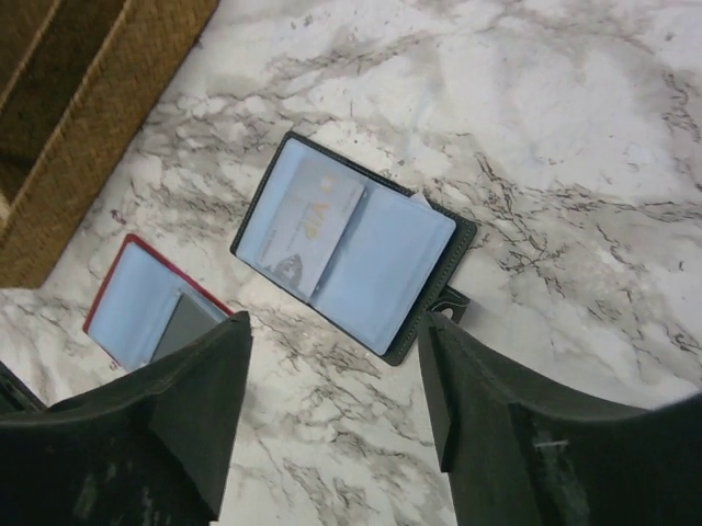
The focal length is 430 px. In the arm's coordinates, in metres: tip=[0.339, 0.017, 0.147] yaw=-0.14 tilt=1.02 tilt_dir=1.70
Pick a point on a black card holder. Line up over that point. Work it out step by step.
Black card holder: at (437, 296)
Going straight down, the gripper lands at: (431, 314)
Error right in the picture ≈ 0.006 m
Error up in the picture ≈ 0.011 m
Picture right, in the arm's axes = (cos(yaw), sin(yaw)) = (cos(-0.14), sin(-0.14)) = (0.990, -0.140)
Picture up, in the arm's axes = (-sin(yaw), cos(yaw)) = (0.140, 0.990)
Move = error right × picture right + error up × picture up = 0.006 × (0.990, -0.140) + 0.011 × (0.140, 0.990) = (0.007, 0.010) m
Goal = tip + move = (0.339, 0.017) + (0.007, 0.010) = (0.346, 0.027) m
Distance to move = √(0.007² + 0.010²) = 0.012 m
Lined up before moving (within 0.02 m)? 0.012 < 0.02, so yes
